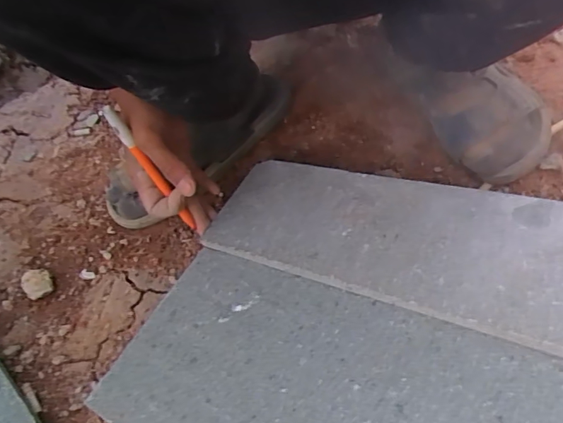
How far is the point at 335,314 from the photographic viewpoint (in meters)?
0.375

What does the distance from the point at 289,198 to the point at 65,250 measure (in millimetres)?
252

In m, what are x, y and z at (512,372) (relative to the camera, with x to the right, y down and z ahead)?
(0.146, 0.102, 0.295)

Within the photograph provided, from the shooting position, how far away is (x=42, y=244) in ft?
1.695

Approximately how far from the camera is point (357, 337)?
35.3 centimetres

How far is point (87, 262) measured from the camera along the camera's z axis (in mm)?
499

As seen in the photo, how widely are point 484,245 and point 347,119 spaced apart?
27.3cm

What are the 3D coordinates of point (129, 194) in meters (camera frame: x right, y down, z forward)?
(-0.165, -0.018, 0.513)

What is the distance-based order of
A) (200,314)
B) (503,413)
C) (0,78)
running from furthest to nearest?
(0,78)
(200,314)
(503,413)

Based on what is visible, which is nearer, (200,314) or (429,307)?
(429,307)

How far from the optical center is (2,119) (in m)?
0.619

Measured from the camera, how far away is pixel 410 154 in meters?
0.544

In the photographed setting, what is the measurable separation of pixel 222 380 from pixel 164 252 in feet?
0.593

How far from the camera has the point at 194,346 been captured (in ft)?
1.330

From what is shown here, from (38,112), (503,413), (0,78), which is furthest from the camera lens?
(0,78)

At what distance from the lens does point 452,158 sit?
0.530m

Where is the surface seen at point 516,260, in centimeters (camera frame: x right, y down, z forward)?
(16.6, 3.5, 33.1)

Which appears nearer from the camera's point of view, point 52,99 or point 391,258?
point 391,258

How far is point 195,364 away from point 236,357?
0.038m

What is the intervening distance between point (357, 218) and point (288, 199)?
83 mm

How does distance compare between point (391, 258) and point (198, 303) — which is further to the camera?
point (198, 303)

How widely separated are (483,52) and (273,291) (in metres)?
0.259

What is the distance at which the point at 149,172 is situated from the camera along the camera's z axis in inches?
16.68
